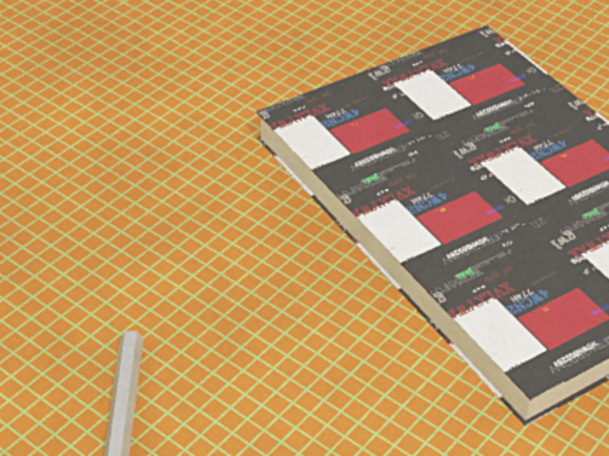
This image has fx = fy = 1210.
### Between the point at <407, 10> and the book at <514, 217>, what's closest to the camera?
The book at <514, 217>

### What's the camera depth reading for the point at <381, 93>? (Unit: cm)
Approx. 61.7 centimetres

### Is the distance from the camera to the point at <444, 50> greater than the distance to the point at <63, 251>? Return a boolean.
True

